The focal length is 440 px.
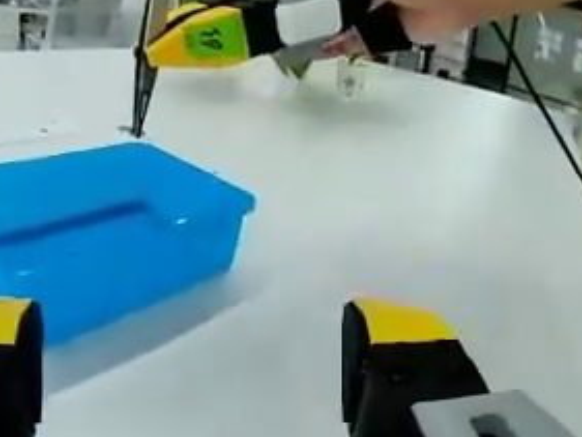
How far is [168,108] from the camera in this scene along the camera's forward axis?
0.60m

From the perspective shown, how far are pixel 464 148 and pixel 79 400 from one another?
68.9 centimetres

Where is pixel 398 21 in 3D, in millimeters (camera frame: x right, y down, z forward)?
(74, -119, 254)

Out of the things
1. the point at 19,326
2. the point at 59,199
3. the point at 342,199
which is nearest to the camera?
the point at 19,326

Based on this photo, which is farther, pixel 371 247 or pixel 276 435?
pixel 371 247

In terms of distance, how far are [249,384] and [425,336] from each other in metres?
0.13

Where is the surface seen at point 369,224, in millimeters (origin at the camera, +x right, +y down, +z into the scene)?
(70, 7, 388)

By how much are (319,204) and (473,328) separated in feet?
0.63

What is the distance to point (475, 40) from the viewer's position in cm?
506.4

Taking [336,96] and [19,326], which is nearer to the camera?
[19,326]

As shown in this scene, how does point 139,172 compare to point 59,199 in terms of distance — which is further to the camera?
point 139,172

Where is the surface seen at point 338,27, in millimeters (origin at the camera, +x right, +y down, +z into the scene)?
(27, -95, 208)

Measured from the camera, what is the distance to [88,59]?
0.88 metres

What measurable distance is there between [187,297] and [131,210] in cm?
10.4

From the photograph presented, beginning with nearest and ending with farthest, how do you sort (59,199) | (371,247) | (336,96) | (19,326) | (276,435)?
(19,326) → (276,435) → (59,199) → (371,247) → (336,96)

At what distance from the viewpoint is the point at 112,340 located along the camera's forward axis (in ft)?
0.67

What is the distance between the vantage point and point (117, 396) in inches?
6.91

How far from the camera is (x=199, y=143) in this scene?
0.49 meters

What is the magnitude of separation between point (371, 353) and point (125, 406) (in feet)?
0.42

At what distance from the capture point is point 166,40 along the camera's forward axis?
0.598ft

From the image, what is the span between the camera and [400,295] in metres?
0.30

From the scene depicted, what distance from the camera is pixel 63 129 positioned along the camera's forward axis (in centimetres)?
44.7

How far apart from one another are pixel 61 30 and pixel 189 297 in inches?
99.63
